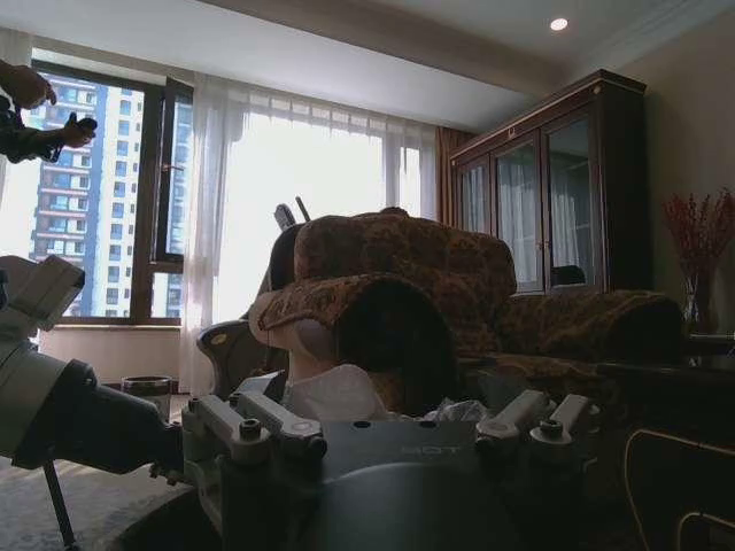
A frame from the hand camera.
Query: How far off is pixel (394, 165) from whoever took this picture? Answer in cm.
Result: From the lens, pixel (394, 165) is about 380.8 cm away.
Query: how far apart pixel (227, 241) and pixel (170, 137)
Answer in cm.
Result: Taking depth into account, pixel (227, 241) and pixel (170, 137) are 85.0 cm apart.
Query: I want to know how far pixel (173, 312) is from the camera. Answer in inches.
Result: Pixel (173, 312) sits 124.3 in from the camera.
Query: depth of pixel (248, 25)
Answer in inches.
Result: Pixel (248, 25) sits 101.9 in from the camera.
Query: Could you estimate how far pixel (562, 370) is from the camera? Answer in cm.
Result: From the viewpoint of this photo, pixel (562, 370) is 112.4 cm away.
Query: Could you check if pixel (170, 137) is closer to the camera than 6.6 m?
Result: yes
